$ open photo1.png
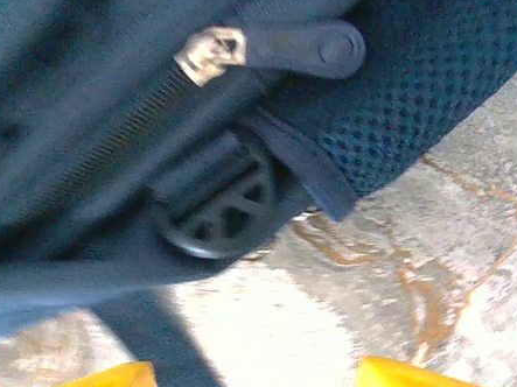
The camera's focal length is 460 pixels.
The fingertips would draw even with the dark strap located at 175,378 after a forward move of 0.069 metres.
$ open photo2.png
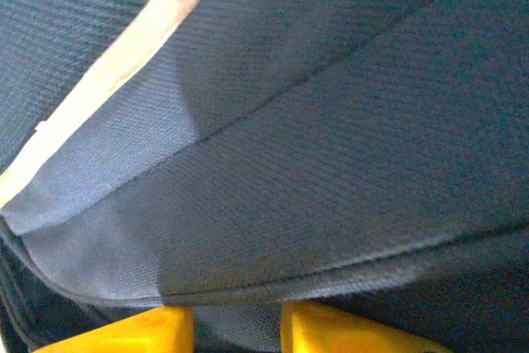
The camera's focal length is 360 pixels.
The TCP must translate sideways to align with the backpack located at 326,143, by 0.014 metres right.
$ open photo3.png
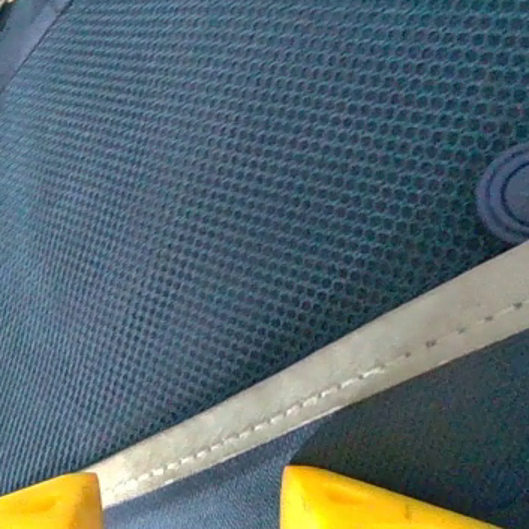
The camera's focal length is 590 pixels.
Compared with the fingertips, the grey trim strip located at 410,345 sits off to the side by 0.031 metres right.
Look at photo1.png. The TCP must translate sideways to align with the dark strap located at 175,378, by 0.033 metres left.
